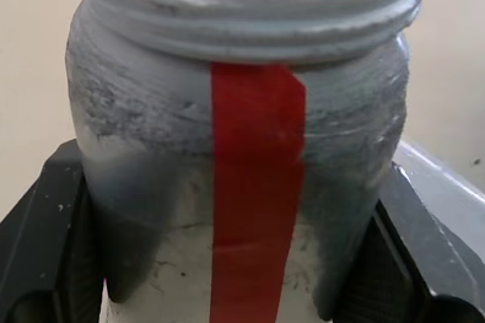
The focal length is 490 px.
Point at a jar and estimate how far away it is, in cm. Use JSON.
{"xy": [240, 79], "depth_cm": 5.3}
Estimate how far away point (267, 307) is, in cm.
6.8
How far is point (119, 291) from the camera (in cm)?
7.6
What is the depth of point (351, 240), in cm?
6.5
